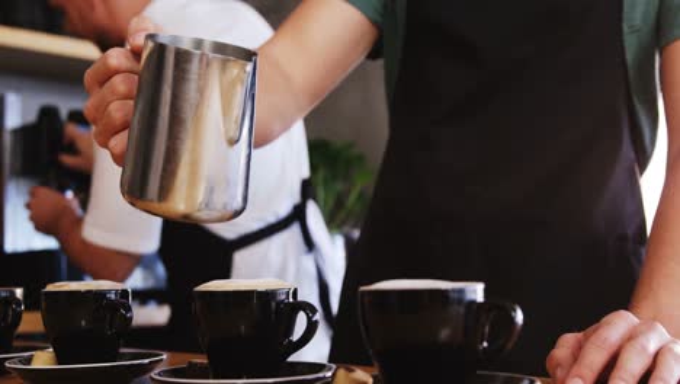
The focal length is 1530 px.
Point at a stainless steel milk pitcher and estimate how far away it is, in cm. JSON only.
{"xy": [192, 130], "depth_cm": 112.4}
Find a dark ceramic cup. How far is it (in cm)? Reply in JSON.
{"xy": [250, 326], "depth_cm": 119.3}
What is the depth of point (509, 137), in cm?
158.7
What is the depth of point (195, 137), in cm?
112.4
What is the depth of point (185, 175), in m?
1.127
